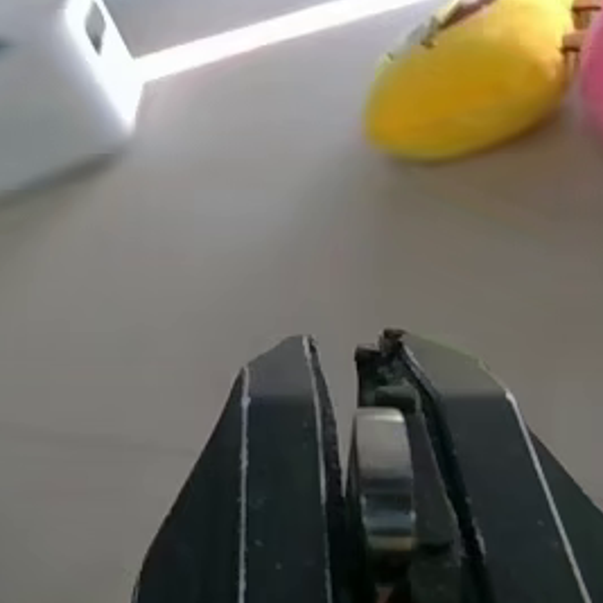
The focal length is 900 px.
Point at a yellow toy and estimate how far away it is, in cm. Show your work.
Location: (475, 77)
Edges: (366, 127), (576, 22)
Span in pixels = √((576 - 366)² + (127 - 22)²) = 235 px
Physical span ≈ 9.4 cm
Distance = focal length · physical span / span in pixels = 900 · 9.4 / 235 = 36.0 cm
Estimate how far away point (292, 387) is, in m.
0.08
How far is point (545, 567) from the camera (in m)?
0.06
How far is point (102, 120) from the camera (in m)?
0.52
